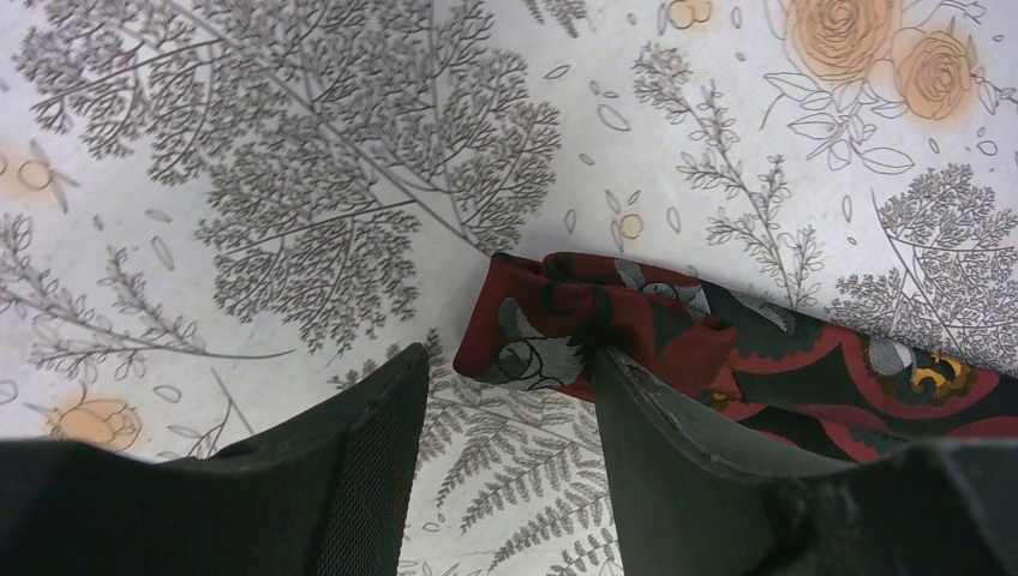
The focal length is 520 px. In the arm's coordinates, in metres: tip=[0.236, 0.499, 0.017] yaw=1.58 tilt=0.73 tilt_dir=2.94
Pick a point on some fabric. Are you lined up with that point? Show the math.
Fabric: at (839, 390)
Spot straight below the gripper: (511, 357)
Offset right in the picture ≈ 0.108 m
Offset up in the picture ≈ -0.017 m
Picture right, in the arm's axes = (cos(yaw), sin(yaw)) = (cos(1.58), sin(1.58)) = (-0.009, 1.000)
Picture up, in the arm's axes = (-sin(yaw), cos(yaw)) = (-1.000, -0.009)
Move = offset right * picture right + offset up * picture up = 0.108 * (-0.009, 1.000) + (-0.017) * (-1.000, -0.009) = (0.016, 0.108) m
New position = tip + move = (0.236, 0.499) + (0.016, 0.108) = (0.252, 0.607) m
Distance to move = sqrt(0.016^2 + 0.108^2) = 0.109 m
Lined up (within 0.02 m)? 0.109 >= 0.02, so no
